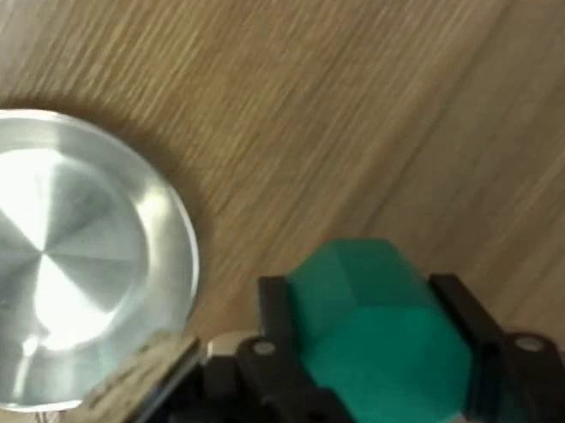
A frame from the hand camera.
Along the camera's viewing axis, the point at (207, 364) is 126 mm out.
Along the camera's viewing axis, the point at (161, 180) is 260 mm out.
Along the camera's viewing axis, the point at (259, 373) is 115 mm out.
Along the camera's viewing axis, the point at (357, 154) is 292 mm out.
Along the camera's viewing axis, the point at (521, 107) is 299 mm out.
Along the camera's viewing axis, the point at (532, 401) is 100 mm out.
